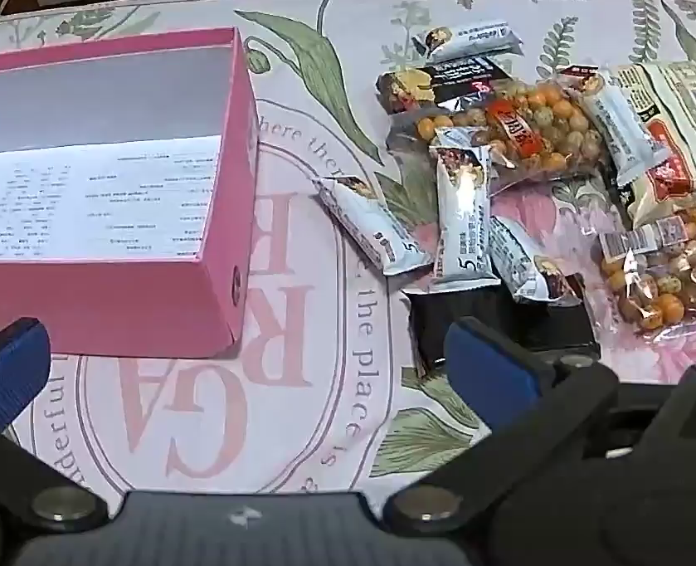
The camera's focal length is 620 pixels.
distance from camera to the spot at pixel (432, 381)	38.4 cm
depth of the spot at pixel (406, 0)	61.4 cm
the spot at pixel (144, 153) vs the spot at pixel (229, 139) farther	the spot at pixel (144, 153)
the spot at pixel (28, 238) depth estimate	44.6 cm
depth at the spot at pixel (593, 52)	55.5 cm
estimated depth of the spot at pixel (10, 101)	45.1 cm
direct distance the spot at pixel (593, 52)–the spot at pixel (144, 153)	44.0 cm
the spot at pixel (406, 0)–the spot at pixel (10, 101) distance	41.6 cm
